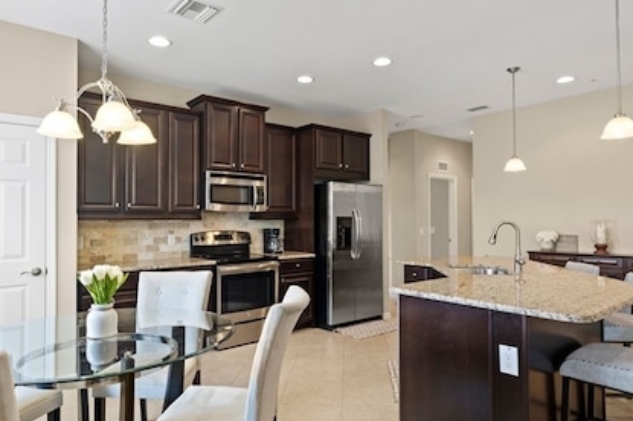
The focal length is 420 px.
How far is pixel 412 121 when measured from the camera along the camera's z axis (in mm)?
6375

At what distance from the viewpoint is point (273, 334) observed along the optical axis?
1.63 m

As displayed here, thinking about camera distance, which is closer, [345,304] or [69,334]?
[69,334]

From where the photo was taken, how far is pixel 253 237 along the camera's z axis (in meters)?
5.31

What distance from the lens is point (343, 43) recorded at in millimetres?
3577

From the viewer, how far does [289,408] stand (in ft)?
9.35

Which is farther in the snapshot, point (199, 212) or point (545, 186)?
point (545, 186)

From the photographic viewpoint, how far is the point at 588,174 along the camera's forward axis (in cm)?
514

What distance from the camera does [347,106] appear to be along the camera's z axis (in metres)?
5.49

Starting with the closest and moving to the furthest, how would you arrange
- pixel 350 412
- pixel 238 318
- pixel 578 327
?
1. pixel 578 327
2. pixel 350 412
3. pixel 238 318

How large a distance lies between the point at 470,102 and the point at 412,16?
8.65 feet

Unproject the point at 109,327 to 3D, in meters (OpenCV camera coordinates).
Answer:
(-0.98, 0.55, 1.91)

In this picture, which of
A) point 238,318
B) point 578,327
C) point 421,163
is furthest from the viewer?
point 421,163

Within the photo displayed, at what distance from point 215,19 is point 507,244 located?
4.69 meters

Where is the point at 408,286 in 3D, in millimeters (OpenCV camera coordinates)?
(521, 441, 2395)

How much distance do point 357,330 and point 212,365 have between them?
190 cm

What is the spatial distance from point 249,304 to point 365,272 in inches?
64.7

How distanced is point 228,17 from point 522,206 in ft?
14.7

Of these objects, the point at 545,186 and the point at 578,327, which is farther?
the point at 545,186

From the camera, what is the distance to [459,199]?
327 inches

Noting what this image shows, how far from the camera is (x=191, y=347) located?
1798 millimetres

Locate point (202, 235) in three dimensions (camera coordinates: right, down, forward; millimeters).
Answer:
(-1317, 301, 4740)

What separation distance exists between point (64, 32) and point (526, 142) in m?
5.33
